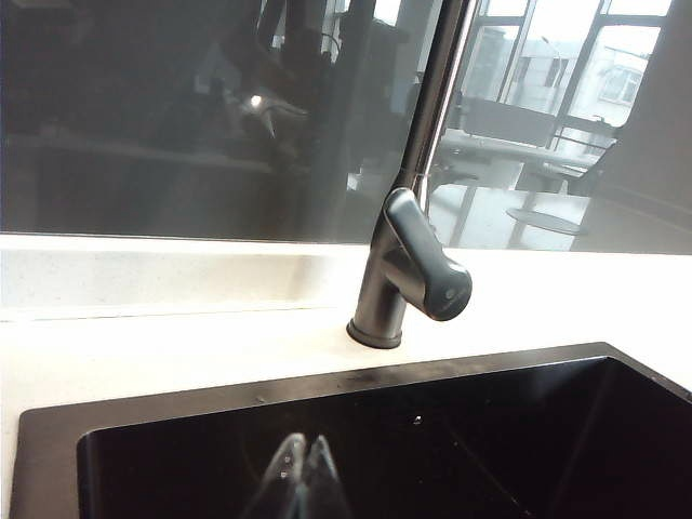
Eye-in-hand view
Looking down the gripper's axis, the fingertips are behind the tall brushed-steel gooseneck faucet at (416, 227) by 203 mm.
The tall brushed-steel gooseneck faucet at (416, 227) lies to the gripper's right.
